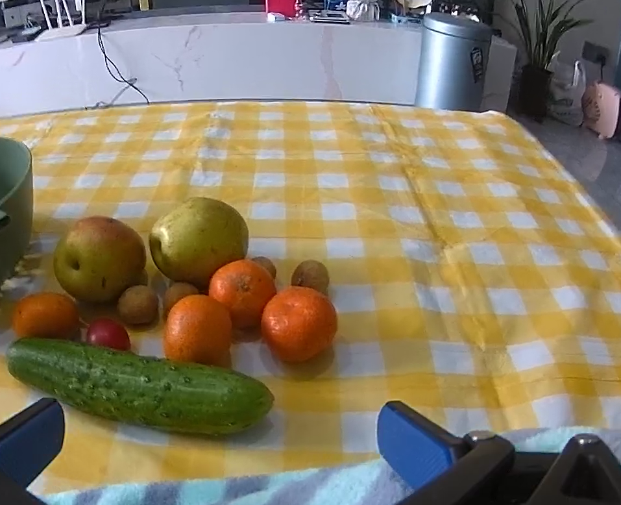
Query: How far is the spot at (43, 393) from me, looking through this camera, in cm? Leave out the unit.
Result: 25.5
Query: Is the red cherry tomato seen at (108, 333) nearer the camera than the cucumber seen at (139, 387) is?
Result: no
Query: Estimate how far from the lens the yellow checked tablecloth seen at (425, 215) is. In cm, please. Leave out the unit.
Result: 44.0
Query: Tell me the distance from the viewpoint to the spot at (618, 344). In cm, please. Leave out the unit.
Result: 32.3
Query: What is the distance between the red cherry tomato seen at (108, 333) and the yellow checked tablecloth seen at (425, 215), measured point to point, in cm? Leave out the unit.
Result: 29.4
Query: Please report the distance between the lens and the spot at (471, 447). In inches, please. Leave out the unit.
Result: 3.6
